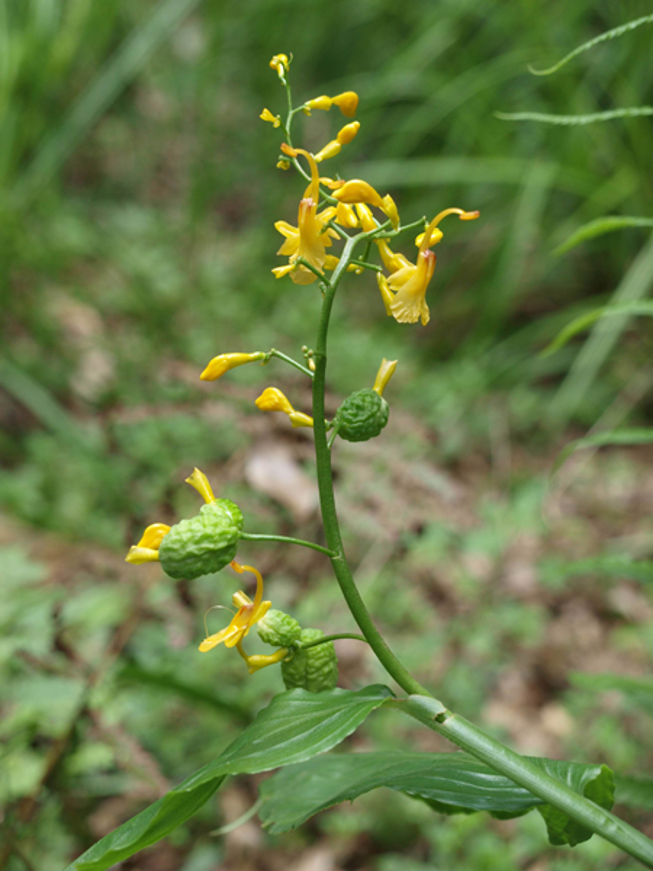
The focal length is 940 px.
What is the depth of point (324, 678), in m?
0.198
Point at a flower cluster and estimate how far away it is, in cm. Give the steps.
Pixel: (353, 415)
Endpoints: (248, 668), (357, 97)
Apparent size = √((357 - 248)² + (668 - 97)²) = 581 px
Actual size ≈ 12.0 cm
Depth = focal length × actual size / apparent size = 940 × 12.0 / 581 = 19.4 cm
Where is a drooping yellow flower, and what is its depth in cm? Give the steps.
Pixel: (305, 231)
Endpoints: (301, 283), (311, 154)
Apparent size = √((311 - 301)² + (283 - 154)²) = 129 px
Actual size ≈ 2.6 cm
Depth = focal length × actual size / apparent size = 940 × 2.6 / 129 = 18.9 cm
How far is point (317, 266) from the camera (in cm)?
19.1
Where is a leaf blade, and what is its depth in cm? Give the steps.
Pixel: (422, 784)
Endpoints: (263, 784), (611, 787)
Apparent size = √((611 - 263)² + (787 - 784)²) = 348 px
Actual size ≈ 7.2 cm
Depth = focal length × actual size / apparent size = 940 × 7.2 / 348 = 19.4 cm
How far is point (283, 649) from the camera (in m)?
0.197
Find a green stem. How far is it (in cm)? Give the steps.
Pixel: (331, 500)
Endpoints: (344, 247), (409, 691)
Apparent size = √((409 - 344)² + (691 - 247)²) = 449 px
Actual size ≈ 8.6 cm
Depth = focal length × actual size / apparent size = 940 × 8.6 / 449 = 18.0 cm
